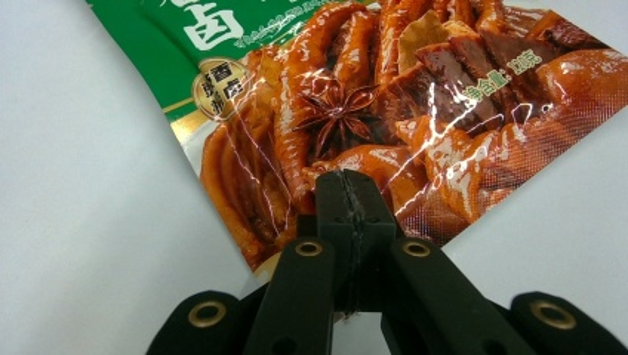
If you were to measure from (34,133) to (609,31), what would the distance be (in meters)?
0.25

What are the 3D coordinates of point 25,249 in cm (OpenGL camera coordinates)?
(-10.1, -2.5, -11.2)

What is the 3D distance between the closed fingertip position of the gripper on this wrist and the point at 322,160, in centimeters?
1.5

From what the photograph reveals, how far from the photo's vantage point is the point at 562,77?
0.12m

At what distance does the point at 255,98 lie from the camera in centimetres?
12.0

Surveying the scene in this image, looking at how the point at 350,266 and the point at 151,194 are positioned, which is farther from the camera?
the point at 151,194

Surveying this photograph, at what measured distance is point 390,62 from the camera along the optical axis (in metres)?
0.12

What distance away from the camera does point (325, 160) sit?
0.376 feet

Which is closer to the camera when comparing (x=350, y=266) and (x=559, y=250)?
(x=350, y=266)

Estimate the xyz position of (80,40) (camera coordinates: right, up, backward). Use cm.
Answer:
(-10.6, 6.3, -14.6)

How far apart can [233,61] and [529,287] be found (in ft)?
0.44

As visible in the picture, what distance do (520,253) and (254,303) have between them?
95mm

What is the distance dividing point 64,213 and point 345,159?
105 millimetres

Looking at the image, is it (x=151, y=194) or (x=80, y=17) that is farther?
(x=80, y=17)

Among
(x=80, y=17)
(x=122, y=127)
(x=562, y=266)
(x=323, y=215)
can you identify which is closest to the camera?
(x=323, y=215)

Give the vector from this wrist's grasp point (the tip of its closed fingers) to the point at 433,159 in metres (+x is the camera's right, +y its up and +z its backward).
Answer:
(0.032, 0.013, -0.001)

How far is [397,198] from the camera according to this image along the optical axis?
11.0cm

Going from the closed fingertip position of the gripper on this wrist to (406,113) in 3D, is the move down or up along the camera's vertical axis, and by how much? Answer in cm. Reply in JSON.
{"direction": "up", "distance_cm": 3.0}

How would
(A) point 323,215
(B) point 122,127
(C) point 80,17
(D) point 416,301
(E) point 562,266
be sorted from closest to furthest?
(D) point 416,301 → (A) point 323,215 → (E) point 562,266 → (B) point 122,127 → (C) point 80,17

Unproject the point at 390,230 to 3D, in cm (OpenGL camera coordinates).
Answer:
(1.8, -1.2, -7.4)

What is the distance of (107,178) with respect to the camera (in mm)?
121

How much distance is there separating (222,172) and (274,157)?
20 millimetres

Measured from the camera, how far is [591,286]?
105 millimetres

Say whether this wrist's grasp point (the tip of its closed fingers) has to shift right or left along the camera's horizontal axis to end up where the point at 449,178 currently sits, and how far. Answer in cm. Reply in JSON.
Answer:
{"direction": "right", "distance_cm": 3.7}

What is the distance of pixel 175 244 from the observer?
0.11m

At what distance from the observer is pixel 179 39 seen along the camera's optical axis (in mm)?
130

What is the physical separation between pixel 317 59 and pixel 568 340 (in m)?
0.11
